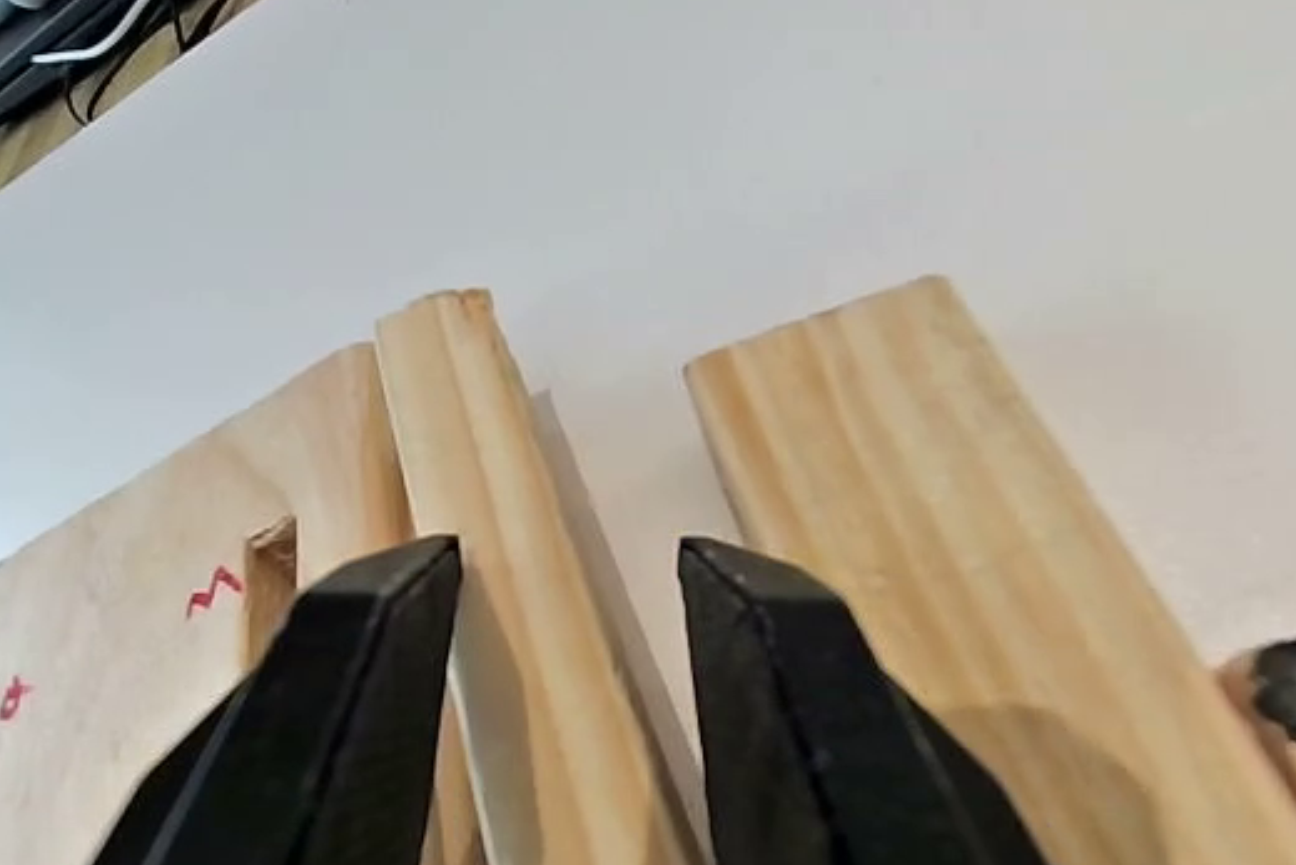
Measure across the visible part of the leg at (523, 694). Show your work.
Real span ≈ 2.3 cm
Endpoints: (460, 709), (626, 672)
Span in pixels = √((626 − 460)² + (709 − 672)²) = 170 px
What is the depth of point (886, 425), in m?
0.094
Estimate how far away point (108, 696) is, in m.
0.137
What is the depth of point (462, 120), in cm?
20.1
